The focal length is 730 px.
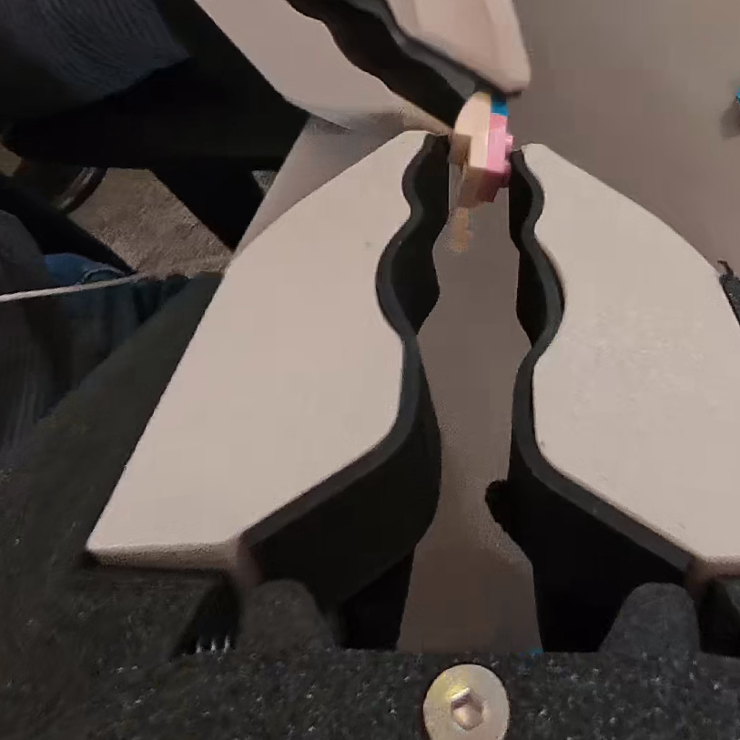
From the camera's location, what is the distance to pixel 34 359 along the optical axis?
335 mm

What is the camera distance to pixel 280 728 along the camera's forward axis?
5.6 cm

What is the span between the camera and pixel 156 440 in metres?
0.079

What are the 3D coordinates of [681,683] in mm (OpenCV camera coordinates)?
(22, 21, 54)

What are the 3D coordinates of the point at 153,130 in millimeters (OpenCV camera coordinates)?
(-101, -116, 346)

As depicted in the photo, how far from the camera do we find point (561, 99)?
21.0 centimetres

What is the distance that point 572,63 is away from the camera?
21.3cm

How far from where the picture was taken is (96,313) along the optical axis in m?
0.401

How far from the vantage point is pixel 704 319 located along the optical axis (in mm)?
83

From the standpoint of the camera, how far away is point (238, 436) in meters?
0.079

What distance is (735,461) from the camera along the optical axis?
0.070 metres

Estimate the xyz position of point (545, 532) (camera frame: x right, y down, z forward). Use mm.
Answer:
(18, 15, 76)
